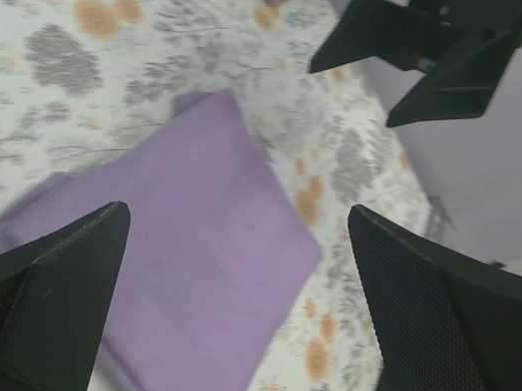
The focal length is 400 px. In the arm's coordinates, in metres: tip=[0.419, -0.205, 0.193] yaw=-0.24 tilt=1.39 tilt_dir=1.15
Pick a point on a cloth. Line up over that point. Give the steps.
Cloth: at (221, 257)
Going straight down, the gripper lands at: (49, 267)
Error right in the image ~ 0.153 m
Error up in the image ~ 0.030 m
Image right, in the arm's axes = (cos(yaw), sin(yaw)) = (cos(-0.24), sin(-0.24)) = (0.971, -0.238)
Image up, in the arm's axes = (-sin(yaw), cos(yaw)) = (0.238, 0.971)
Move = error right * image right + error up * image up = 0.153 * (0.971, -0.238) + 0.030 * (0.238, 0.971) = (0.156, -0.007) m
Target = tip + move = (0.419, -0.205) + (0.156, -0.007) = (0.575, -0.212) m
Length of the move = sqrt(0.156**2 + (-0.007)**2) = 0.156 m
Lined up to begin with (within 0.02 m)? 0.156 >= 0.02, so no
